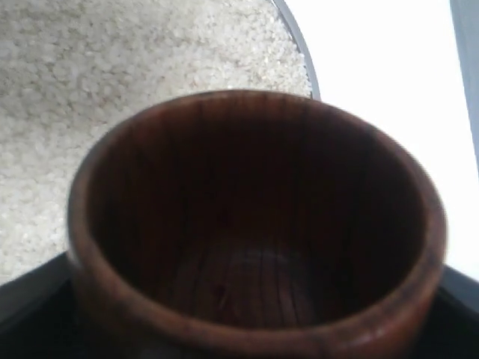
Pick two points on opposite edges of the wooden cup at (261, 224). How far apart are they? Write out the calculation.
Actual size ≈ 7.4 cm
Endpoints: (68, 224), (445, 224)
Size in the image = 445 - 68 = 377 px
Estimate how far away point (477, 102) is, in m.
0.367
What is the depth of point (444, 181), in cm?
35.0
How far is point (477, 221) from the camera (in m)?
0.375
